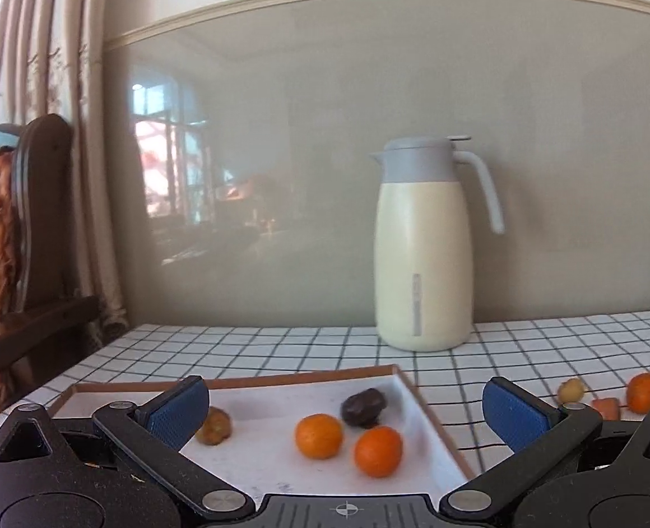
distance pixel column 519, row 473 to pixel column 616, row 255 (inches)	27.5
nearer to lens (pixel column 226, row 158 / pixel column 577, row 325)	pixel column 577, row 325
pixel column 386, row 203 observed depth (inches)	20.9
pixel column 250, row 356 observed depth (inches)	22.0
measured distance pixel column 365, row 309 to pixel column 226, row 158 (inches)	13.5
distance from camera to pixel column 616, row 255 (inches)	23.1
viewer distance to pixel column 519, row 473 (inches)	2.5
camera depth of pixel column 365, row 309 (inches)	26.8
